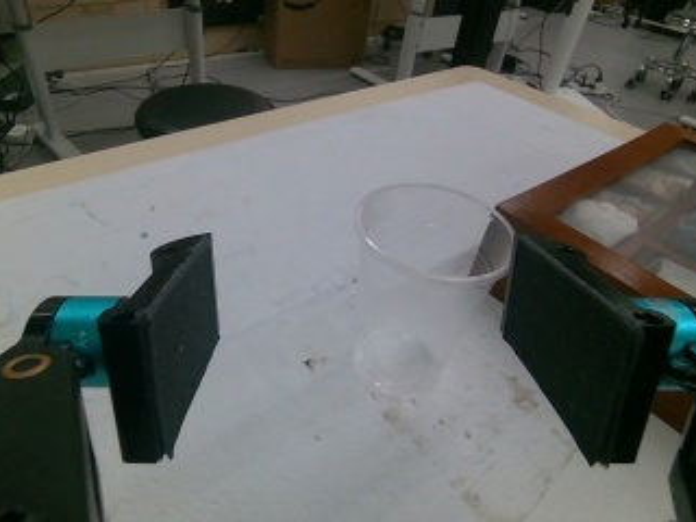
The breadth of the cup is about 6 cm.
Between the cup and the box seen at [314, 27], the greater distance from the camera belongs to the box.
